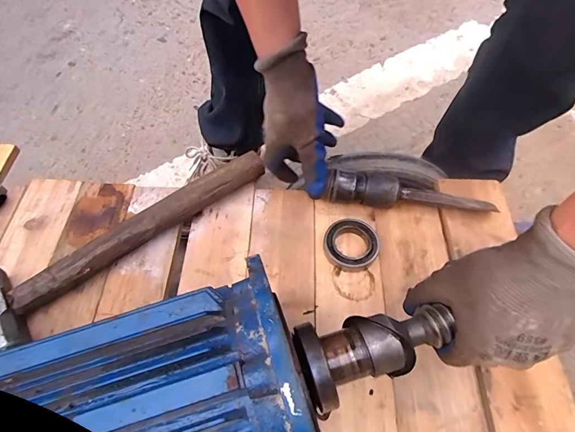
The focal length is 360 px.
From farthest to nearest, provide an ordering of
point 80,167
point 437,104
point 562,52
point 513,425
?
point 437,104, point 80,167, point 562,52, point 513,425

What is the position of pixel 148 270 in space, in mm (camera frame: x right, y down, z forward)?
(-176, 69, 448)

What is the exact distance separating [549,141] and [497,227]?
54.4cm

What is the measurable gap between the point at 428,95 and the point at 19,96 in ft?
3.630

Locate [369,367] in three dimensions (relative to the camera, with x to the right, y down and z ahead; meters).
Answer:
(0.062, 0.117, 0.285)

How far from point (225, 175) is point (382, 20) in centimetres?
87.0

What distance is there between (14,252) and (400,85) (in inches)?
36.21

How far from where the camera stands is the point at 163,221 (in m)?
0.453

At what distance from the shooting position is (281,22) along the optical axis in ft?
1.094

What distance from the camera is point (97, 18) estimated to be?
1092 mm

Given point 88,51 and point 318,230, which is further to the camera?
point 88,51

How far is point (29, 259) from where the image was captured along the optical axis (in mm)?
457

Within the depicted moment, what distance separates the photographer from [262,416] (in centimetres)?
22.1

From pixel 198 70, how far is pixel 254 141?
46.4 centimetres

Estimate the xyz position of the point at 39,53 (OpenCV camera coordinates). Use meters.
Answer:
(-0.740, -0.485, 1.037)

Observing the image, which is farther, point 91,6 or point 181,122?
point 91,6

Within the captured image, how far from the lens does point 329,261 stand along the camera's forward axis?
0.452 metres

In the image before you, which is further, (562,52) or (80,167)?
(80,167)

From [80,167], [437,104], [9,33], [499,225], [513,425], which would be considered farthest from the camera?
[9,33]

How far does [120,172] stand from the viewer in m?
0.847

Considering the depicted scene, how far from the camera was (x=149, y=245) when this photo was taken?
18.24 inches

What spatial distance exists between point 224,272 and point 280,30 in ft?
0.902

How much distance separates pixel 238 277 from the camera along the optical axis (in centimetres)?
44.2
